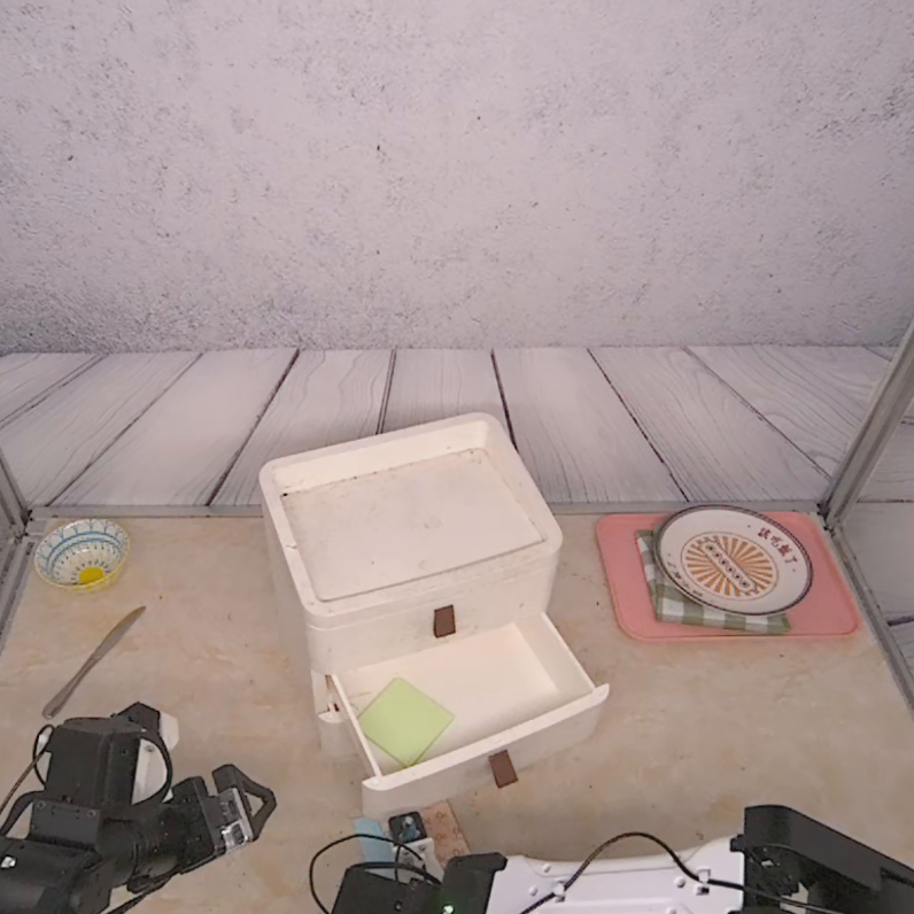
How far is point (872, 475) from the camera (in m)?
1.199
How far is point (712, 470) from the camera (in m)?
1.235
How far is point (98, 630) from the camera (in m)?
1.109
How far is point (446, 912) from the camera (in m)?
0.611
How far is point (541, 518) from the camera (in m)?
0.884
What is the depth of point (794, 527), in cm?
119.4
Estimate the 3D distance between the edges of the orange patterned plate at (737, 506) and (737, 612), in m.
0.166
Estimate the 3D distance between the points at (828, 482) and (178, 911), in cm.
104.0
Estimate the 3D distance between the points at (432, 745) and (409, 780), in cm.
9.4
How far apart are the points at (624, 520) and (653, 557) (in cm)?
9.7
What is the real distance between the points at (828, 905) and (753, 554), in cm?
74.5
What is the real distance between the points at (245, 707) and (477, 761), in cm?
32.8
